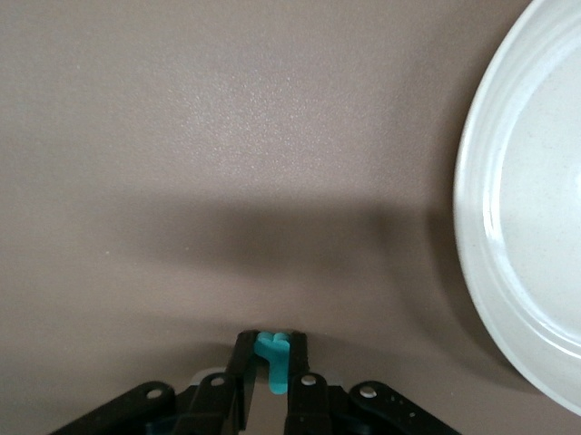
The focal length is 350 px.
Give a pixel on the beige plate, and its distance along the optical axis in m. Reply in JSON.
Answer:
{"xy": [526, 227], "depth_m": 0.149}

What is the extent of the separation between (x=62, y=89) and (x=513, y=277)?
0.20 m

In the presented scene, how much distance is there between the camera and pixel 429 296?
6.15 inches

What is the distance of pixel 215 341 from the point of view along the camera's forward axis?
15.8cm

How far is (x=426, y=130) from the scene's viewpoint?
147 millimetres

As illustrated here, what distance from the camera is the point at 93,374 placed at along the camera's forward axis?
159 mm

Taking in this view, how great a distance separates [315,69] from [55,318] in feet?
0.52

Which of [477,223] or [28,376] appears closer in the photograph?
[477,223]

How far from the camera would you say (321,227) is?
0.15m

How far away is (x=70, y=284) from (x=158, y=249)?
0.140ft

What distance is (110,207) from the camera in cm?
15.0

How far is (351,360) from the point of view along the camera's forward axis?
0.16 meters

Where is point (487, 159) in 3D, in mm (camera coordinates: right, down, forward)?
(76, -24, 137)

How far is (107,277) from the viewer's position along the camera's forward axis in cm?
15.4

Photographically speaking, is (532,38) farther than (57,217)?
No

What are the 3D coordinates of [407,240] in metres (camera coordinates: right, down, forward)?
(0.050, 0.008, 0.153)

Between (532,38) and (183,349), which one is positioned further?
(183,349)
